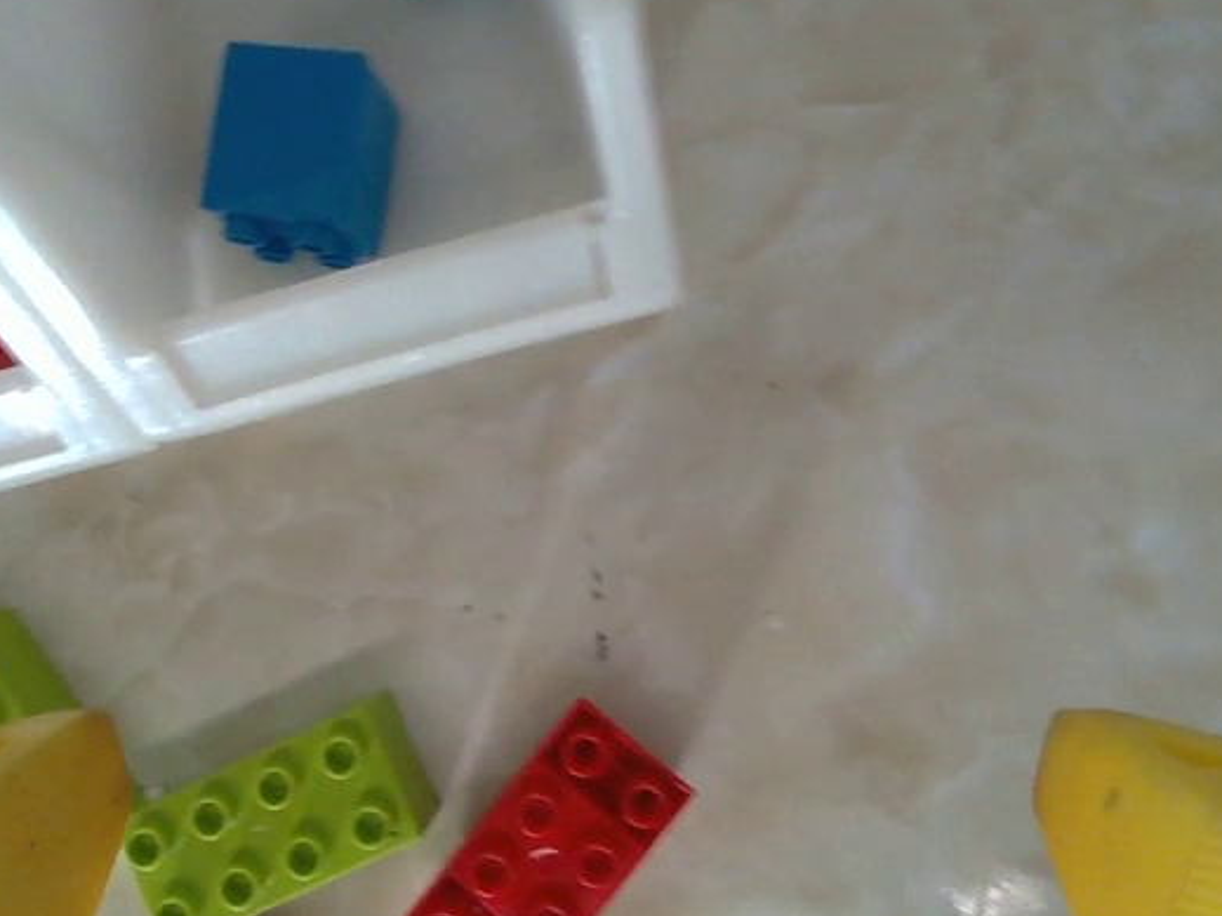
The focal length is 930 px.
Question: To drag the lime brick located at (337, 797) toward the centre of the photo, which way should it be pulled, left or right?
Answer: right

Question: Say the lime brick located at (337, 797) is blown rightward. Does it drift toward the edge or the middle of the image?
Answer: the middle

Question: If this image were rotated a full 360 degrees, on which side of the red lego located at (589, 804) would the blue plastic brick located at (307, 121) be, left or right?
Answer: left

